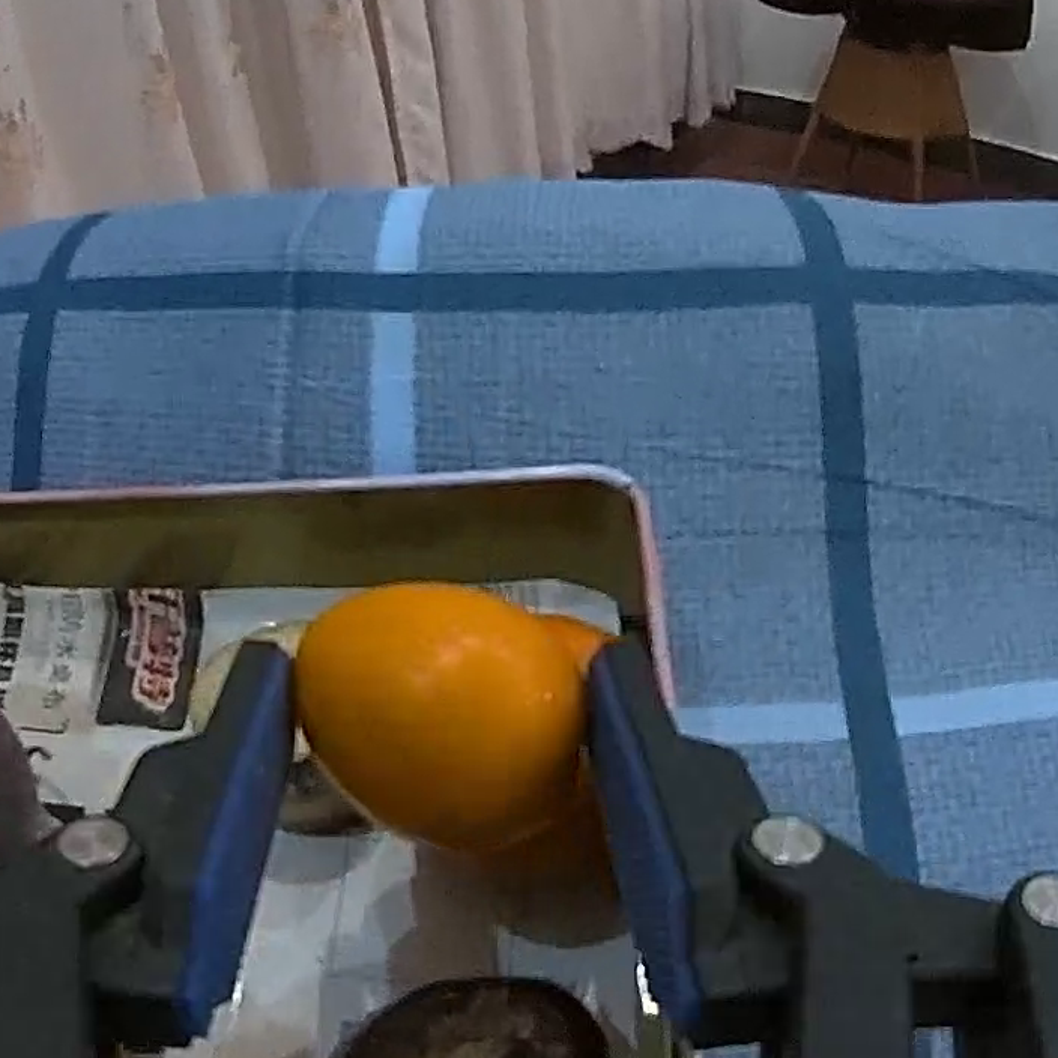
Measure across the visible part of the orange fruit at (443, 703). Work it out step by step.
Physical size ≈ 3.4 cm
Edge pixels: (427, 843), (458, 584)
Size in the image = √((458 − 427)² + (843 − 584)²) = 261 px
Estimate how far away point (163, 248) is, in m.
0.246
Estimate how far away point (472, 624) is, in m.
0.113
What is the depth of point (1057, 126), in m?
1.848
